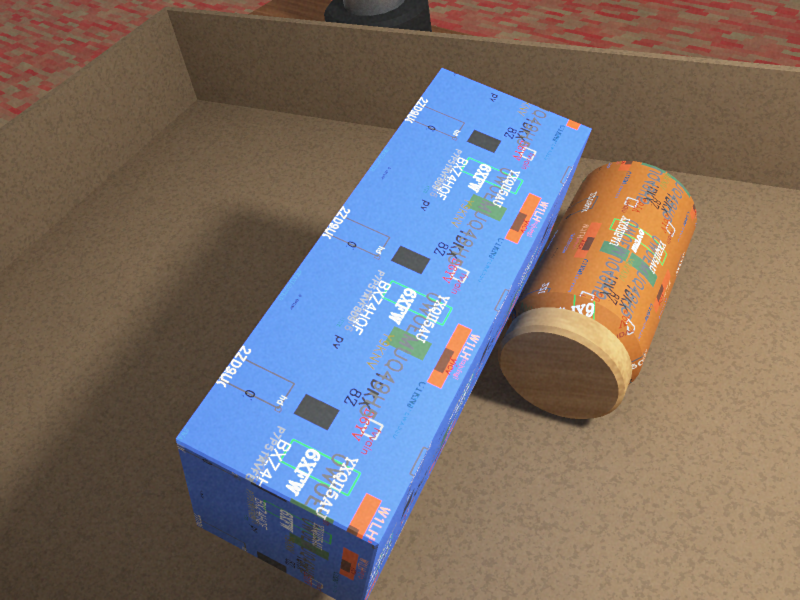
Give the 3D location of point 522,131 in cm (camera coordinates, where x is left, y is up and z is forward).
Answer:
(-4.9, 6.8, 34.6)

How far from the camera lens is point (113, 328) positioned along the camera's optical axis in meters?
0.48

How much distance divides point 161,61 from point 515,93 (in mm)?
262

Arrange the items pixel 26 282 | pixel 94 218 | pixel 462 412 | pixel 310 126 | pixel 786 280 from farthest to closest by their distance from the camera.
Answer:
pixel 310 126 > pixel 94 218 > pixel 26 282 > pixel 786 280 > pixel 462 412

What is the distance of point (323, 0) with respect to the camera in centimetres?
76.5

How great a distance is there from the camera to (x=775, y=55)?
1883mm

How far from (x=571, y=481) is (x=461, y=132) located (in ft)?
0.50

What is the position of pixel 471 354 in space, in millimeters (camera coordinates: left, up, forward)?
(-24, -18, 283)

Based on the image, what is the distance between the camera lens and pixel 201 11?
1.966 ft

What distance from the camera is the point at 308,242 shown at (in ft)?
1.67

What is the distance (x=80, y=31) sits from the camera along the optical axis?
8.236 feet

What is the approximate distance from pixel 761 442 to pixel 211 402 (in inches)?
9.32

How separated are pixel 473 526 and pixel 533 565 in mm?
30

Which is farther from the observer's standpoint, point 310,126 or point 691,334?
point 310,126

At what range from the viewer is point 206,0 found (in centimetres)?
254.6

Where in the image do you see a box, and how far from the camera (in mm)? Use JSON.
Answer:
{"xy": [380, 339], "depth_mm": 283}

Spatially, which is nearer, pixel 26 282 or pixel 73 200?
pixel 26 282

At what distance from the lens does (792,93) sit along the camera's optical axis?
1.466ft
